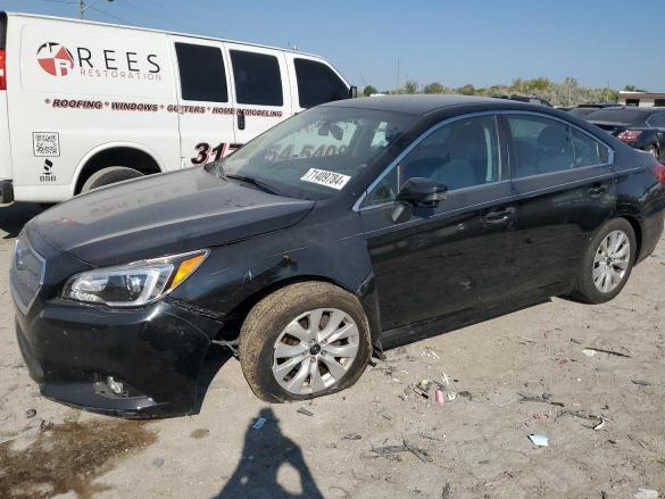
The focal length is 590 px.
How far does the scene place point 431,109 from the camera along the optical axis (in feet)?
12.3

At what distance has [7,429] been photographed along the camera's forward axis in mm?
2949

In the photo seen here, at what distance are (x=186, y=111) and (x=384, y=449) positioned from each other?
15.9 ft

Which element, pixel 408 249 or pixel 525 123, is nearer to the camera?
pixel 408 249

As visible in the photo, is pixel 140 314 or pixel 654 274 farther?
pixel 654 274

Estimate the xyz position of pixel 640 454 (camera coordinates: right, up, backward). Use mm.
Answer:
(1512, -1004, -2868)

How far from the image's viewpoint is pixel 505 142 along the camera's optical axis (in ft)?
12.8

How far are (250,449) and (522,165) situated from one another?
253cm

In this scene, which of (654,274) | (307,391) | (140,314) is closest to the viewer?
(140,314)

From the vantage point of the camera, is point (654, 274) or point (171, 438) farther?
point (654, 274)

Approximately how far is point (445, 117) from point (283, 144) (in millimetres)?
1196

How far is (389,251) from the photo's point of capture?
330 cm

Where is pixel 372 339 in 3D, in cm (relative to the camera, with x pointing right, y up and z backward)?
(23, -52, -337)

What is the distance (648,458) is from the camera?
2.83 m

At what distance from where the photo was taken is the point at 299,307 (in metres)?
2.98

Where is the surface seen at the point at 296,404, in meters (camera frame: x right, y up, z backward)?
(-0.20, -0.85, -3.22)

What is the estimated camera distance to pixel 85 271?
2.72m

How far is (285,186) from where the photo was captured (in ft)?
11.6

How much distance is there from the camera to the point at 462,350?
3.92 meters

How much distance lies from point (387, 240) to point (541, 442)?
1311mm

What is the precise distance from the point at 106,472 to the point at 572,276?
3.41 metres

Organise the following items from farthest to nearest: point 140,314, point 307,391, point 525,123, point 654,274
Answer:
1. point 654,274
2. point 525,123
3. point 307,391
4. point 140,314

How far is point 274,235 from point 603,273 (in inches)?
115
